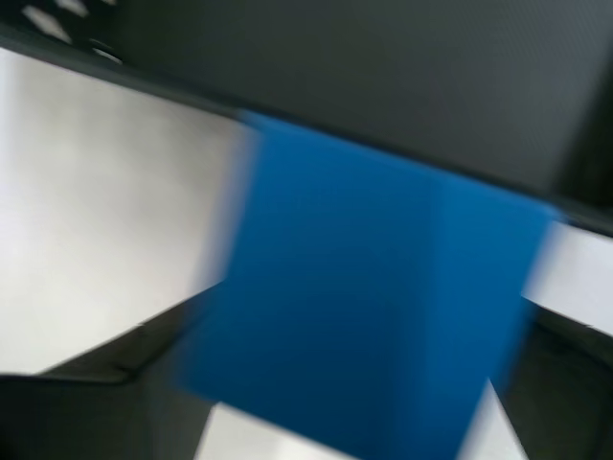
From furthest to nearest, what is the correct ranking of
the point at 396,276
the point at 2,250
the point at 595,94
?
1. the point at 2,250
2. the point at 595,94
3. the point at 396,276

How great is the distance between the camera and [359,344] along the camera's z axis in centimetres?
6.3

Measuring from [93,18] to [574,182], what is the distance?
18.9cm

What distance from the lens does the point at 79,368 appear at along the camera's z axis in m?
0.056

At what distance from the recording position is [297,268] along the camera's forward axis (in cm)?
6.3

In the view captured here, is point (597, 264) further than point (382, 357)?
Yes

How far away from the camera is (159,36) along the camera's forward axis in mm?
143

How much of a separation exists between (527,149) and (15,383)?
0.479 feet

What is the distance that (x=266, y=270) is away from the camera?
0.210 ft

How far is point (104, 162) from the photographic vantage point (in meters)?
0.147

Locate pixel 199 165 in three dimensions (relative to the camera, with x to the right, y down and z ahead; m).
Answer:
(-0.044, -0.025, 0.142)

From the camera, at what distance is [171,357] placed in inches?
2.57

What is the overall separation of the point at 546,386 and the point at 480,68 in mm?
106

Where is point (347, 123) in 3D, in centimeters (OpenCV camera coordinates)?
(1.1, -4.0, 13.7)

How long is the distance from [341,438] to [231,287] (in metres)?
0.032

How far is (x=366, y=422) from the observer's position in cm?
6.3

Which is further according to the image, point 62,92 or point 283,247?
point 62,92
